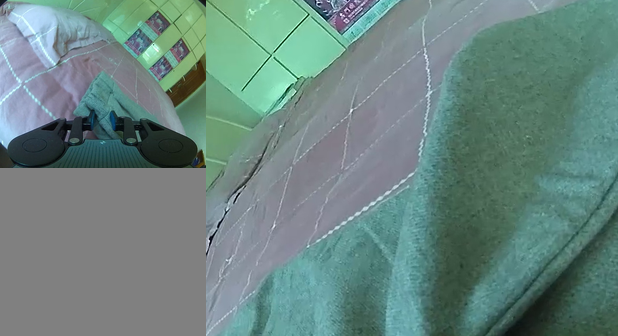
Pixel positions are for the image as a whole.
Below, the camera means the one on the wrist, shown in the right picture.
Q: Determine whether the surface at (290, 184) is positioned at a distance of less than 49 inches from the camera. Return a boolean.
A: True
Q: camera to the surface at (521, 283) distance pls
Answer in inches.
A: Somewhere near 5.0 inches.
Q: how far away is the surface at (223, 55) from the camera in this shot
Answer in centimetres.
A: The camera is 197.7 centimetres from the surface at (223, 55).
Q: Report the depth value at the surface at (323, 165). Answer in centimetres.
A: The depth is 59.3 centimetres.
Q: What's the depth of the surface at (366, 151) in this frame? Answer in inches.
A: 19.7 inches, roughly.
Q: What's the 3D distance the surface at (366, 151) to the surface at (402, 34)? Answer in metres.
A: Around 0.383 metres, point to point.
